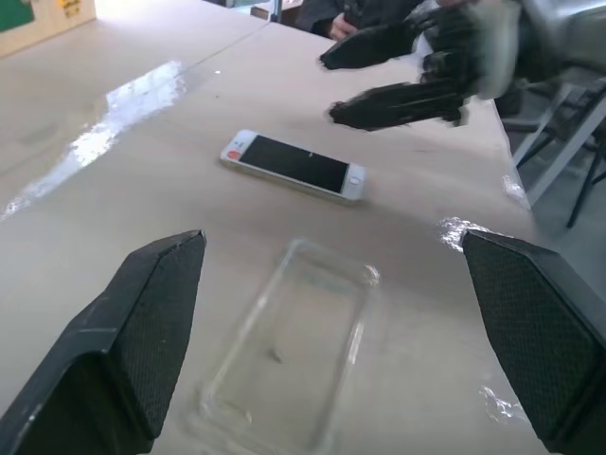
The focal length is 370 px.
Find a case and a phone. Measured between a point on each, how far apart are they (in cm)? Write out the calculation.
Case: pixel (289, 351), depth: about 19.7 cm
Phone: pixel (293, 165), depth: about 32.0 cm
Offset across the image: about 11.9 cm
Depth offset = 32.0 - 19.7 = 12.3 cm
Distance = sqrt(offset across the image^2 + depth offset^2) = sqrt(11.9^2 + 12.3^2) = 17.1 cm
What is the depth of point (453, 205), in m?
0.330
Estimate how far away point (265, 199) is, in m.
0.283
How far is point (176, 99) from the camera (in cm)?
36.9
